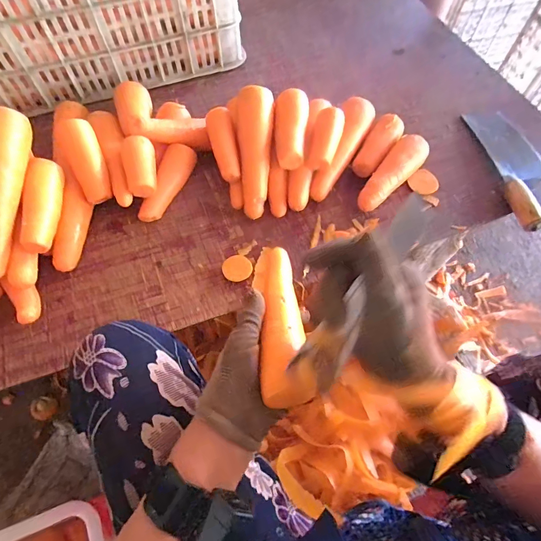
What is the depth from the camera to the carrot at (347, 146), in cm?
57.6
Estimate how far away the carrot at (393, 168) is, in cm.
56.6
